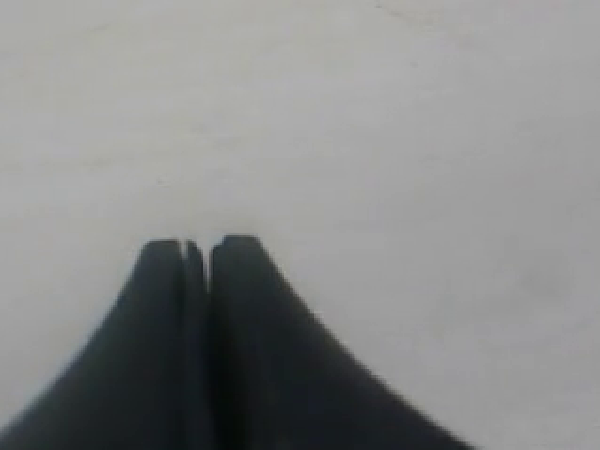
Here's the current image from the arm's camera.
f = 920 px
Query: Guess how far pixel <209, 0> is from the lens.
Result: Pixel <209, 0> sits about 22.6 inches away.
Query: How far away does pixel <119, 83> sit from the point where this was shot?
Result: That's 19.9 inches.
Query: How far apart, point to point, are pixel <290, 51> and pixel <209, 0>?
Result: Straight line: 3.3 inches.
